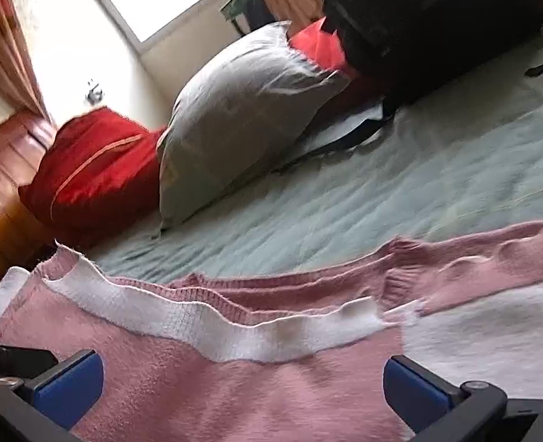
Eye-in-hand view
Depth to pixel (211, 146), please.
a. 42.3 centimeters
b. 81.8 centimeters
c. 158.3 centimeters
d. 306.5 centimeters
b
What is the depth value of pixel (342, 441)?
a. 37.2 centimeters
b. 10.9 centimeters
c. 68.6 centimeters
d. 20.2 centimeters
d
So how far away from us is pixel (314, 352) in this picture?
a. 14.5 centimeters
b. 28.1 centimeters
b
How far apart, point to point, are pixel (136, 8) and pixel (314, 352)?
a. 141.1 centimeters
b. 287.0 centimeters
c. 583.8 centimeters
b
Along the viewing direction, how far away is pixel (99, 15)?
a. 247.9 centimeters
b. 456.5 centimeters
a
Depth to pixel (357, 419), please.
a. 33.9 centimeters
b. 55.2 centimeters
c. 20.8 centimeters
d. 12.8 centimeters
c
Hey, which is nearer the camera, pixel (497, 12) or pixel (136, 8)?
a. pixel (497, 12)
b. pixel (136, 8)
a
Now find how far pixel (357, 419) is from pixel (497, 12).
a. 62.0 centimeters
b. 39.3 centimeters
a
